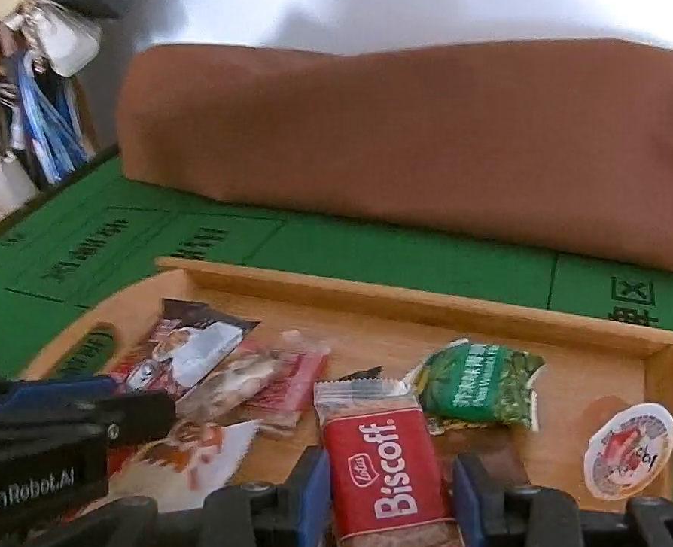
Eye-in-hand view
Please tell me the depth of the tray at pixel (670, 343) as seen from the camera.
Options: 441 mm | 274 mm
274 mm
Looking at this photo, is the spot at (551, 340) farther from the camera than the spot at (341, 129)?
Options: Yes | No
No
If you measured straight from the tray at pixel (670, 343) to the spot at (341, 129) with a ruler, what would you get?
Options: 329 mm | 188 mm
329 mm
